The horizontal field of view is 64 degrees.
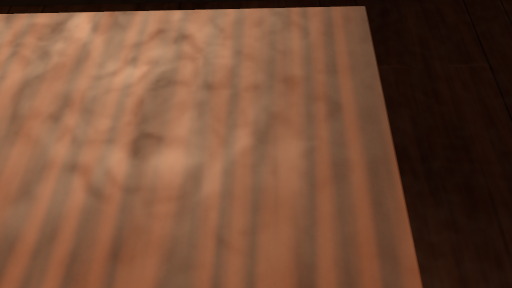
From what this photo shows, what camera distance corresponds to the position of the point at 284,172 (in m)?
0.25

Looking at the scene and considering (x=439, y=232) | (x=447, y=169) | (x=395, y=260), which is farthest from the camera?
(x=447, y=169)

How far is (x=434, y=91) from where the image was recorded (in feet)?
4.13

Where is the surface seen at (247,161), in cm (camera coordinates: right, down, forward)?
(-0.5, 1.1, 25.7)

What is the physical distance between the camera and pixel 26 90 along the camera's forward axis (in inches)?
11.65

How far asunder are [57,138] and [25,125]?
0.091ft

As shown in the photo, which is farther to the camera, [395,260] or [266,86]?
[266,86]

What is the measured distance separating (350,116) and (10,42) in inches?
10.67

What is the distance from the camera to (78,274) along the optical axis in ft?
0.73

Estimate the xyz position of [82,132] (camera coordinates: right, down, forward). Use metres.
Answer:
(-0.117, -0.008, 0.274)

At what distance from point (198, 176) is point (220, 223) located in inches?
1.36

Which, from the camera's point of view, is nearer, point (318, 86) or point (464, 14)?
point (318, 86)

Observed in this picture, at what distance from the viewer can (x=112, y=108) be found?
28.4cm

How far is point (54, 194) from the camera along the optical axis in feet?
0.82

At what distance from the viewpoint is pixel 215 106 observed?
0.28m

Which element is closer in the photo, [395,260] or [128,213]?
[395,260]

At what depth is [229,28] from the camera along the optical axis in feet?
1.06

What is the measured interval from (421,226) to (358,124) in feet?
2.83

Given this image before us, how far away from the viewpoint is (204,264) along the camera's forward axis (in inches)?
8.79

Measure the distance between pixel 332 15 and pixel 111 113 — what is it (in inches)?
7.37

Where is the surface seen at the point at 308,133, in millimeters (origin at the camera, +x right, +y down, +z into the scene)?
(34, -7, 267)

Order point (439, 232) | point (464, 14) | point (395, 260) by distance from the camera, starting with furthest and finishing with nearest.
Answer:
point (464, 14), point (439, 232), point (395, 260)

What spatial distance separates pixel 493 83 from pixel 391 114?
0.35m
